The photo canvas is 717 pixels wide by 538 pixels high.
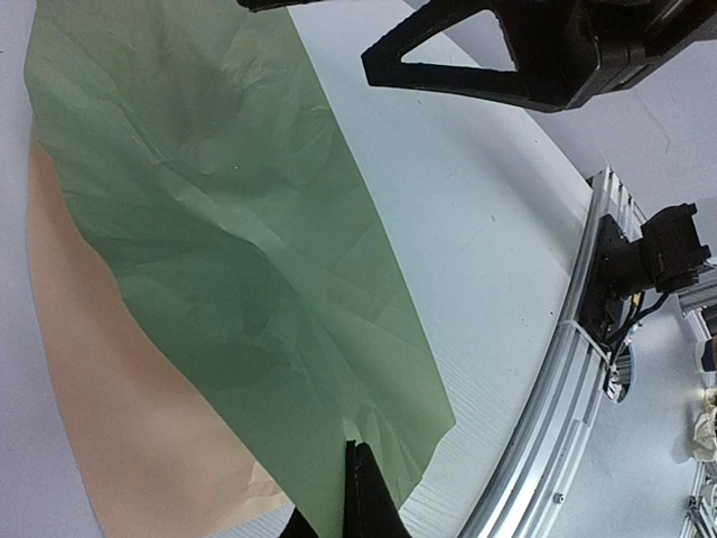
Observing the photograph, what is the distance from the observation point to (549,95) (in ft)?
0.392

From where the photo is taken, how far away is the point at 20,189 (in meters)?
0.205

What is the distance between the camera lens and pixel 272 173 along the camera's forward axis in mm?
283

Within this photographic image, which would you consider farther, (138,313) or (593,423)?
(593,423)

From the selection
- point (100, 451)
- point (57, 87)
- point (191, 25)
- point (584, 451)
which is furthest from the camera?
point (584, 451)

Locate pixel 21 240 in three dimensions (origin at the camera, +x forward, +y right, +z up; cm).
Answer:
(19.7, -22.8, 1.5)

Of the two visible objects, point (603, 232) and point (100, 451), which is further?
point (603, 232)

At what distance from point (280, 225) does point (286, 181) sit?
0.038 metres

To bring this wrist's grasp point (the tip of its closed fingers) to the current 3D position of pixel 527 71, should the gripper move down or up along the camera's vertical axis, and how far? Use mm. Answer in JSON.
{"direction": "up", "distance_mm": 123}

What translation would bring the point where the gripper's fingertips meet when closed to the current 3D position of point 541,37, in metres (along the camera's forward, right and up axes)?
(0.019, 0.072, 0.135)

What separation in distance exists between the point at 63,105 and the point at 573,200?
1.875 ft

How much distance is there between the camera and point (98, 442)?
0.183m

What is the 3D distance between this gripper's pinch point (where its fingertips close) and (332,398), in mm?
160

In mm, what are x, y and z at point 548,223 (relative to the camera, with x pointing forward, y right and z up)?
(413, 239, 46)

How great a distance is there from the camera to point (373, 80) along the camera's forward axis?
0.141 metres

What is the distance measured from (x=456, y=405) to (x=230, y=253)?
0.212 m

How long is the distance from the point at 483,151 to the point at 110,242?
377 millimetres

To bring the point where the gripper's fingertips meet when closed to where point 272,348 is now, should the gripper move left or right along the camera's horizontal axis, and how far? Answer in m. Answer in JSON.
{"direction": "left", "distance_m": 0.050}

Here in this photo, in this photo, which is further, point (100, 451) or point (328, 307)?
point (328, 307)

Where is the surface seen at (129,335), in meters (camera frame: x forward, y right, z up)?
(0.211, -0.139, -0.047)

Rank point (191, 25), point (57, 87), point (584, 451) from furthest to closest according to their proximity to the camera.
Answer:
1. point (584, 451)
2. point (191, 25)
3. point (57, 87)

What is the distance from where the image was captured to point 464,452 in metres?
0.279

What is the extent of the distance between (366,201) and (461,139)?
0.158 m

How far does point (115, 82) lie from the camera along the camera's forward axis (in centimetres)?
23.3

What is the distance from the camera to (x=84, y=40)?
225 mm

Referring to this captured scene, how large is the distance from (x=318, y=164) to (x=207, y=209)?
0.331ft

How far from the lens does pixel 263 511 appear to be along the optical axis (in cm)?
20.8
